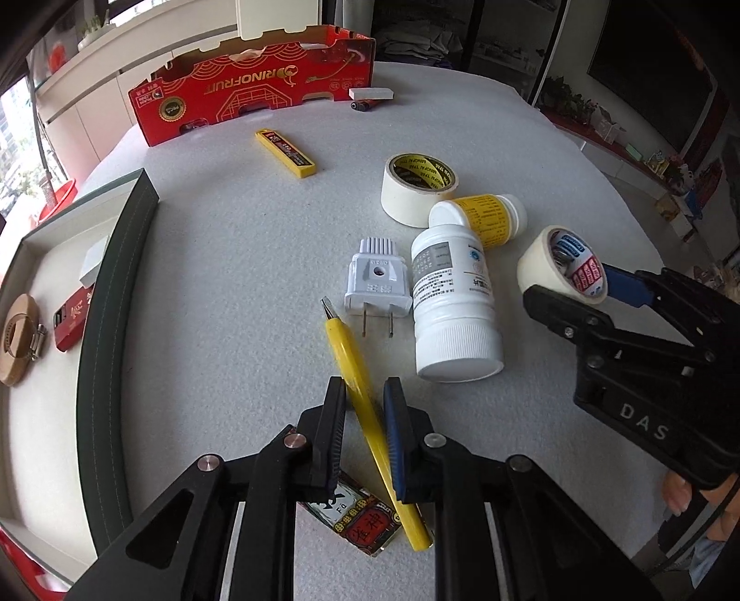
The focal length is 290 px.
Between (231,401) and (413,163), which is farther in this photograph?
(413,163)

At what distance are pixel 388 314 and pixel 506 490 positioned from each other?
0.325ft

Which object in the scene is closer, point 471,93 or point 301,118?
point 301,118

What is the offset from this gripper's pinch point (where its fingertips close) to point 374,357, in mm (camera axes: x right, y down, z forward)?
(6, -15, 7)

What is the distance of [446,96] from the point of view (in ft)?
1.051

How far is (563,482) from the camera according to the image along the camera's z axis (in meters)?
0.109

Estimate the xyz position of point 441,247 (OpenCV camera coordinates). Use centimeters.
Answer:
(3.7, -3.3, 13.0)

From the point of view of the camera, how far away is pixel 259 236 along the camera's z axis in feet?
0.550

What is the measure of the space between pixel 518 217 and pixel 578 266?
0.165 ft

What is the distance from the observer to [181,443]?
0.356 ft

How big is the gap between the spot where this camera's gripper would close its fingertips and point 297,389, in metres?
0.031

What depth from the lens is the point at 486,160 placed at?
9.19 inches

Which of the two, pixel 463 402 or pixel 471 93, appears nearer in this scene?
pixel 463 402

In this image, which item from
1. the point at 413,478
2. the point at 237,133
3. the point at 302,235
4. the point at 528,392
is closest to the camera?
the point at 413,478

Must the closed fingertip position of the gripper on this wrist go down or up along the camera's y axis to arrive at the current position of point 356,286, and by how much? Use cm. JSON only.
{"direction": "up", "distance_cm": 4.9}

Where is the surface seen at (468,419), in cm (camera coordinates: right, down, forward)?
(5.2, 5.1, 12.6)

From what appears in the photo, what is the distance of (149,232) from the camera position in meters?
0.166

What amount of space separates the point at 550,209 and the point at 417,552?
0.281 m

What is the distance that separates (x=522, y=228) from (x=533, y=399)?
106mm

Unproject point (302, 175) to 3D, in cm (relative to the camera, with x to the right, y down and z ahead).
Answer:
(-4.6, -10.6, 19.4)

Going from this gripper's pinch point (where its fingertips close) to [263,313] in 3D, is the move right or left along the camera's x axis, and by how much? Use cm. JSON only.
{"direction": "left", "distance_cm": 5.2}

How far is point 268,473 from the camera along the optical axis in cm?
6.3

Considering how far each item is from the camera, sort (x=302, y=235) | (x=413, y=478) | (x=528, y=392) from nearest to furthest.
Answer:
(x=413, y=478)
(x=528, y=392)
(x=302, y=235)

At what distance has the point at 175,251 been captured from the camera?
0.159 m

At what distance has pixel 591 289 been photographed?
0.127 meters

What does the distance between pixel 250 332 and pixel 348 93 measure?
1.036ft

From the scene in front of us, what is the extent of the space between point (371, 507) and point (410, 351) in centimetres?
7.7
